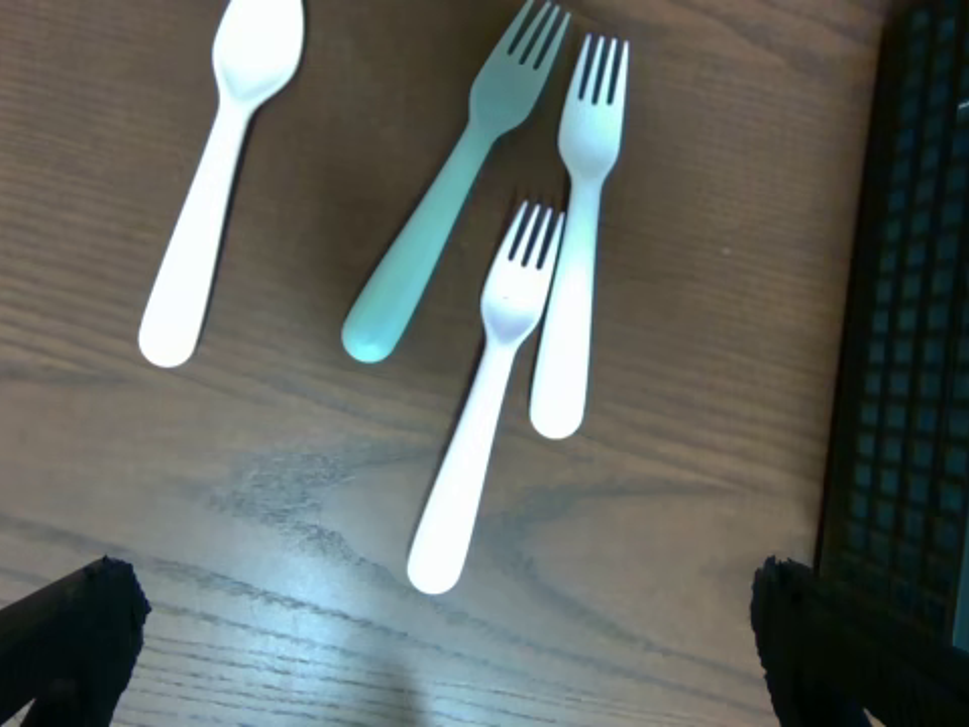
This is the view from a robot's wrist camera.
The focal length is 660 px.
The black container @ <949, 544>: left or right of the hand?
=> Right
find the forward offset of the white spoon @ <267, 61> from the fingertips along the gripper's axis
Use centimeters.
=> 21.3 centimeters
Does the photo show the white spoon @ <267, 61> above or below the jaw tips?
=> Above
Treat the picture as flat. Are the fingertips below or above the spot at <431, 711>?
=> Above
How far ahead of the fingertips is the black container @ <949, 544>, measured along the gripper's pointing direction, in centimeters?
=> 9.0 centimeters
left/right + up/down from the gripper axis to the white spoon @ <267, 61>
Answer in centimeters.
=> Left: 6.8 centimeters / up: 6.6 centimeters
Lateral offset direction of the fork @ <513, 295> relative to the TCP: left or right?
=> Right
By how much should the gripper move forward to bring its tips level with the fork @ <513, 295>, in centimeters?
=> 18.1 centimeters
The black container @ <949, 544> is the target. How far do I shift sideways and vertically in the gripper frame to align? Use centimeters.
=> Right: 16.3 centimeters / down: 7.0 centimeters
